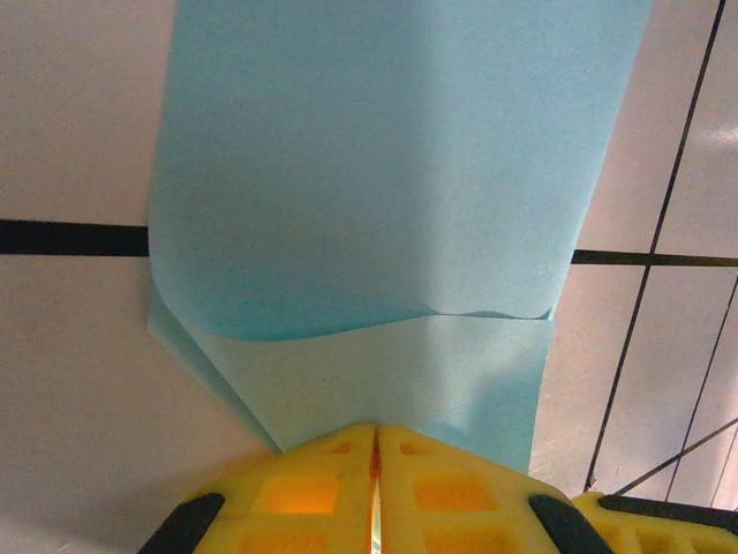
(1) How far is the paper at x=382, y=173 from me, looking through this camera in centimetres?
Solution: 7.8
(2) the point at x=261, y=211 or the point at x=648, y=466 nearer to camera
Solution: point at x=261, y=211
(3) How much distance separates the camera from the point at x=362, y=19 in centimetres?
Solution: 6.8
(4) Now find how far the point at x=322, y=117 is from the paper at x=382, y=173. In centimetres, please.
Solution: 1.5
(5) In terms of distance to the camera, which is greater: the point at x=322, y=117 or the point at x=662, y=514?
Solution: point at x=662, y=514
